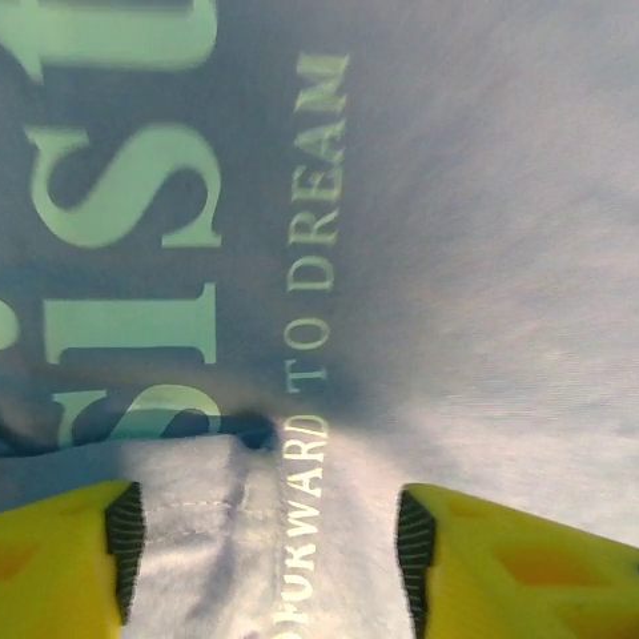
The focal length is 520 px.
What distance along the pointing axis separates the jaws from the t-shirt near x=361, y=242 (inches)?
1.2 in
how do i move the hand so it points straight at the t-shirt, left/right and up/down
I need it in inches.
right by 0.7 in, then up by 1.6 in
